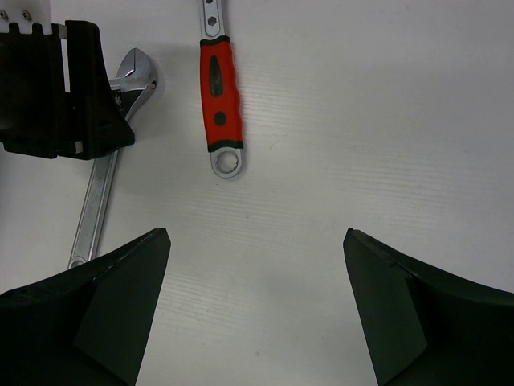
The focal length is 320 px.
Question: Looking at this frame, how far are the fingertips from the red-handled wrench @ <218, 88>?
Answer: 18.6 centimeters

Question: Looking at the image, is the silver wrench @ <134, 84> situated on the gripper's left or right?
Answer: left

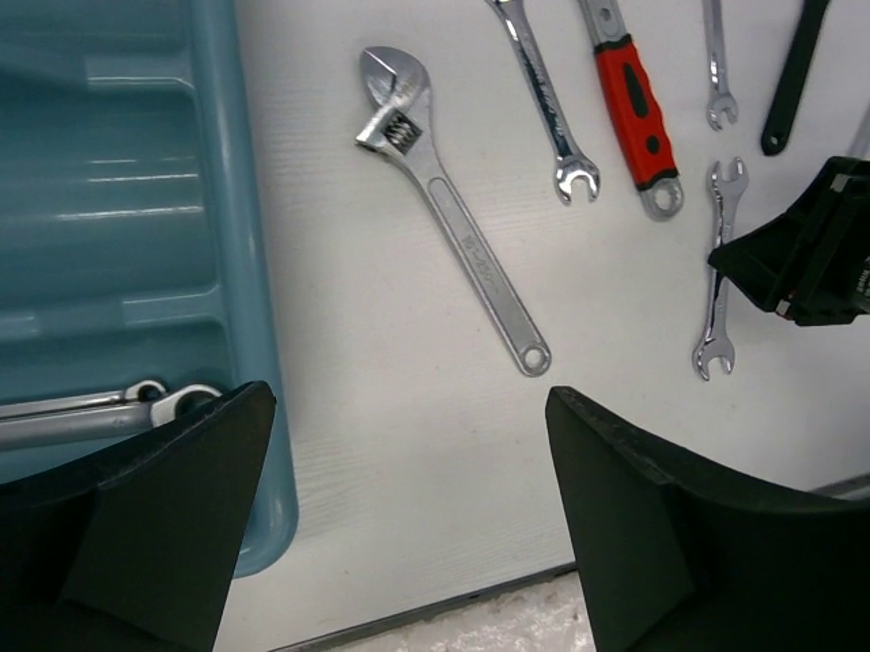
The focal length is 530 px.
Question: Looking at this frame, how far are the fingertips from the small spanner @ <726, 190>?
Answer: 37.8 centimeters

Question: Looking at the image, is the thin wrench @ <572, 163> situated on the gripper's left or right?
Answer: right

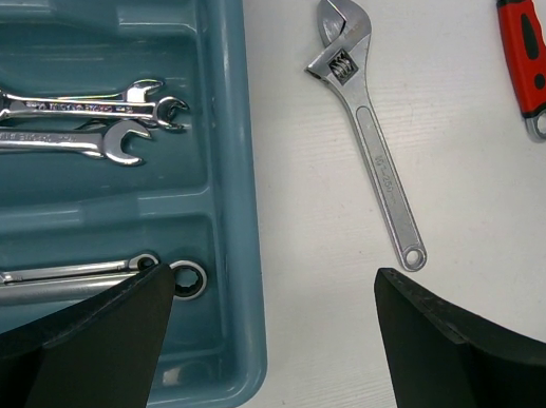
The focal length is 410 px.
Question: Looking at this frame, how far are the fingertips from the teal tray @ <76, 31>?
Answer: 21.1 centimeters

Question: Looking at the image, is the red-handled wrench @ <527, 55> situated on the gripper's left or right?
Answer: right

